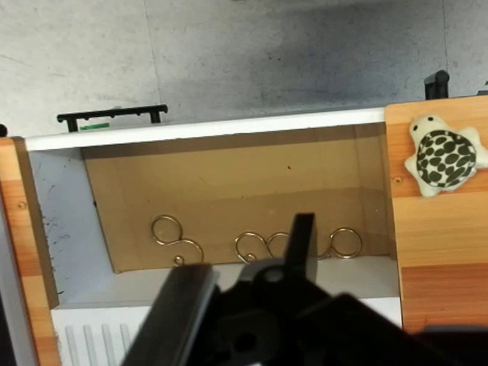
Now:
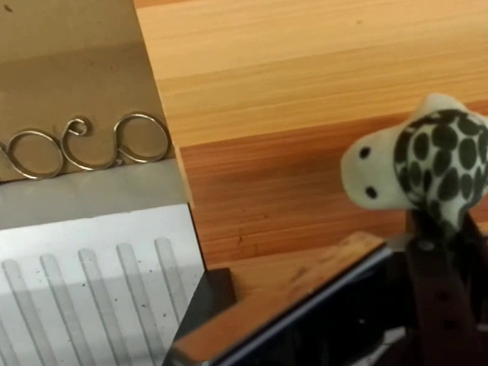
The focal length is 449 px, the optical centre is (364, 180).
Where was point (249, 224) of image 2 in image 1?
[432, 312]
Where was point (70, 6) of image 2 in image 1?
[322, 167]
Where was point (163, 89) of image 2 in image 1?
[398, 237]
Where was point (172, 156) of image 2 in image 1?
[360, 254]
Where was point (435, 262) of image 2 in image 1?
on the gripper
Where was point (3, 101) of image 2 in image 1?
[272, 216]
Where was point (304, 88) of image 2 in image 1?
[473, 242]
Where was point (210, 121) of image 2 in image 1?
[419, 255]
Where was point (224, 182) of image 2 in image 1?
[422, 287]
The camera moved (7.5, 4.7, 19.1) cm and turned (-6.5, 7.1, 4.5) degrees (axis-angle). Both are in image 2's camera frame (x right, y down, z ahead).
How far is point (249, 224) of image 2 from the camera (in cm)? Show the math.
Same point in image 1: (432, 312)
Lens distortion: small
With the camera's turn undone = (432, 312) rotated by (6.5, -7.1, -4.5) degrees = (383, 254)
Shift in x = 383 - 249 = 134 px
Pixels from centre = 383 - 364 = 19 px
Depth = (focal length · move right - pixels from centre · move ahead) / shift = (449 · 7.5 - 19 · 19.1) / 134 = (3367.5 - 362.9) / 134 = 3004.6 / 134 = 22.4 cm
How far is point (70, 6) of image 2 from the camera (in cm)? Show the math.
Same point in image 1: (322, 167)
Lens distortion: small
With the camera's turn undone = (322, 167) rotated by (6.5, -7.1, -4.5) degrees = (261, 121)
Shift in x = 261 - 70 = 191 px
Pixels from centre = 261 - 364 = -103 px
Depth = (focal length · move right - pixels from centre · move ahead) / shift = (449 · 7.5 - (-103) · 19.1) / 191 = (3367.5 - (-1967.3)) / 191 = 5334.8 / 191 = 27.9 cm
